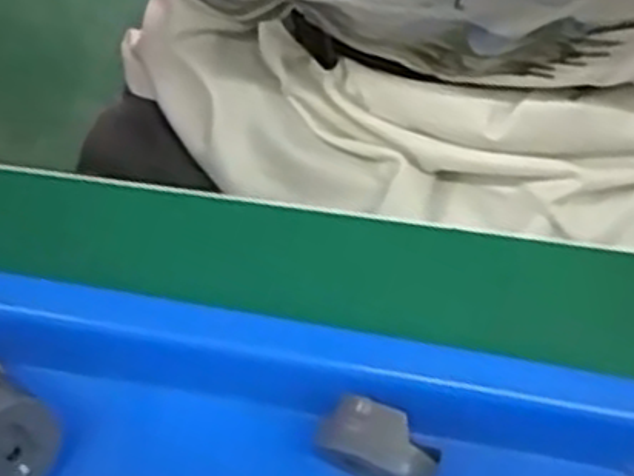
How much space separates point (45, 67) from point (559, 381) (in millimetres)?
950

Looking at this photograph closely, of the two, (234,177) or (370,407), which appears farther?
(234,177)

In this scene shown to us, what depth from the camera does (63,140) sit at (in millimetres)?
1066

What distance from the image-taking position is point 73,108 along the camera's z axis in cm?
108.7

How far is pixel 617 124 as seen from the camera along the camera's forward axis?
0.364 m

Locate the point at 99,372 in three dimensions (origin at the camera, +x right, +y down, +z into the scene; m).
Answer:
(-0.055, 0.034, 0.253)

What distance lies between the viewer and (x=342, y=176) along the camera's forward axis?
40.3 centimetres

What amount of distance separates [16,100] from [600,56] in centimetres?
86.5

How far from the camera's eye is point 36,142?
1.063m

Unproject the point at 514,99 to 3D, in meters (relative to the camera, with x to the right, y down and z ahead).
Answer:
(0.070, -0.049, 0.366)

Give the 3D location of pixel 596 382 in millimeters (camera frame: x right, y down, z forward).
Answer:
(66, 34, 245)

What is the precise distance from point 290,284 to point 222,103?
0.140 m

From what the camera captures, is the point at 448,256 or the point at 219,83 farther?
the point at 219,83

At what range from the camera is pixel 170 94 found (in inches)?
16.26

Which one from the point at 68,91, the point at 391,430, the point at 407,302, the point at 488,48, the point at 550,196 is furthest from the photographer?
the point at 68,91

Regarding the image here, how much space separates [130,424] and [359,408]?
0.058 metres

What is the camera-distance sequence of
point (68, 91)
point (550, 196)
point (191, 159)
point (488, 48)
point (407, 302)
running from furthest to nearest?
1. point (68, 91)
2. point (191, 159)
3. point (550, 196)
4. point (488, 48)
5. point (407, 302)

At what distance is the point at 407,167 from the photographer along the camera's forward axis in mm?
387

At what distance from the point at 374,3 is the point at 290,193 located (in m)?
0.119

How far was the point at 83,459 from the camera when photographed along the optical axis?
24.9 centimetres

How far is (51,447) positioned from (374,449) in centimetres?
7.7

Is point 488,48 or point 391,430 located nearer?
point 391,430

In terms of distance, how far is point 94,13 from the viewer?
112.0 centimetres
